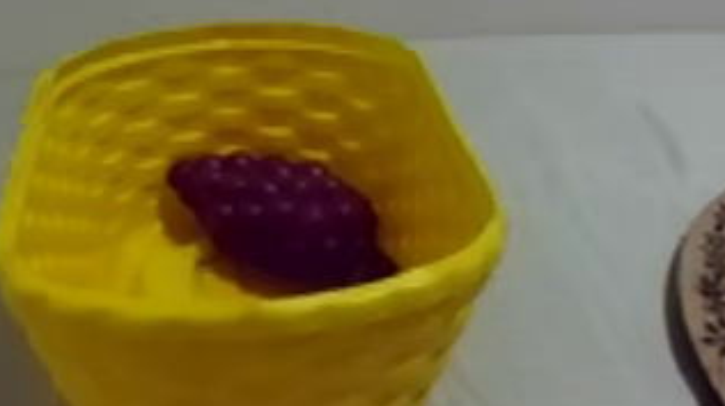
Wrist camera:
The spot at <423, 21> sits 27.7 inches from the camera.
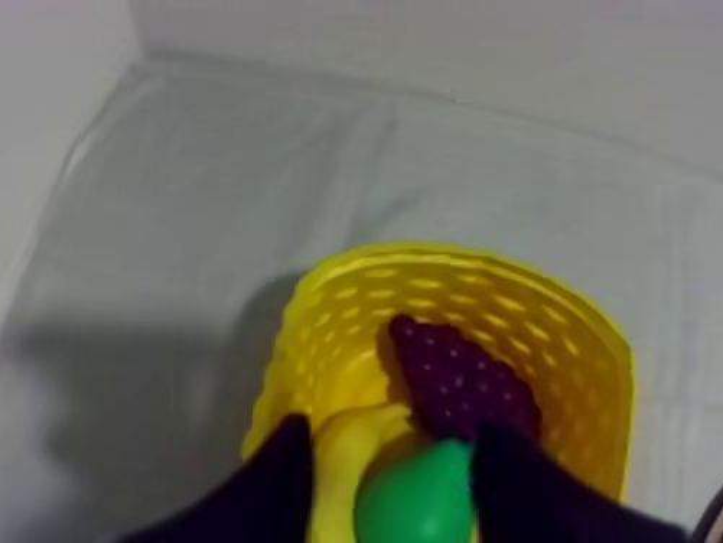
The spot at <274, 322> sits 15.9 inches from the camera.
